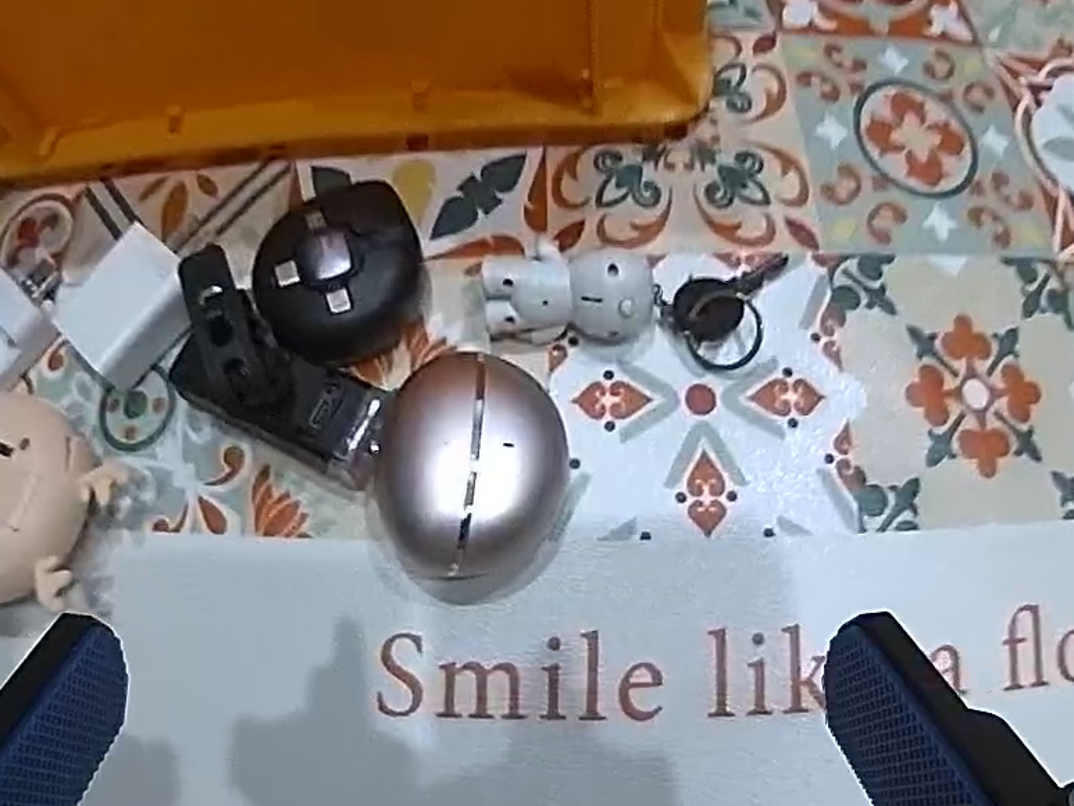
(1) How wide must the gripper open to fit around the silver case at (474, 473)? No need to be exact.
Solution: I'd say 5 centimetres.
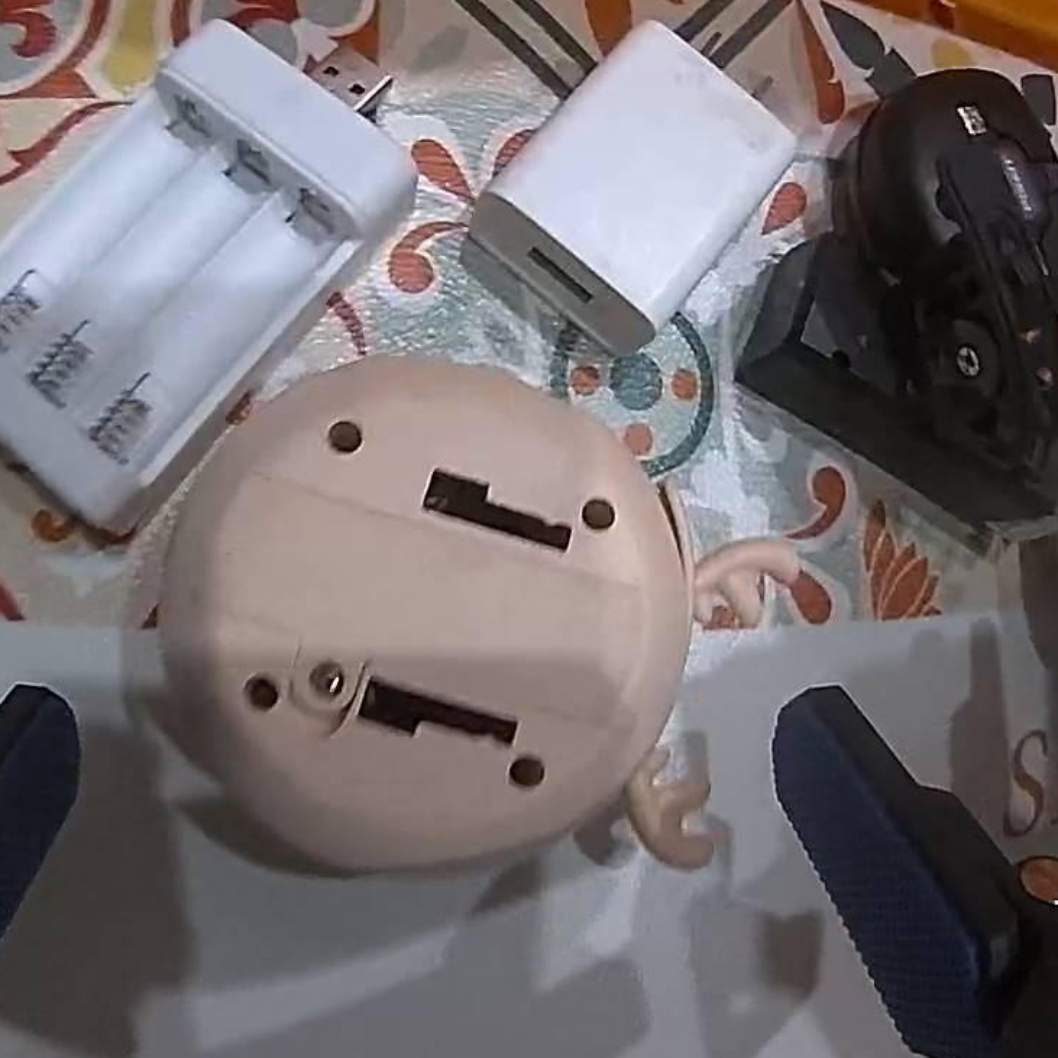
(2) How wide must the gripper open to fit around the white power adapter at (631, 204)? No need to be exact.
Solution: I'd say 3 centimetres.
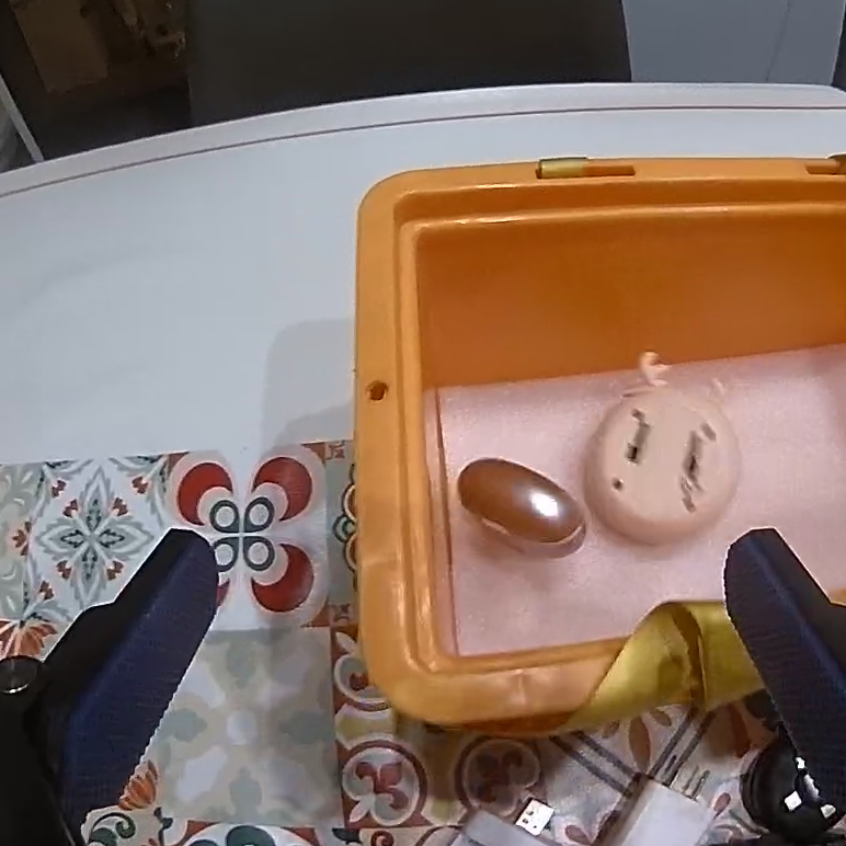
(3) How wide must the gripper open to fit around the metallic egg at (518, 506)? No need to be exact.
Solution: I'd say 3 centimetres.
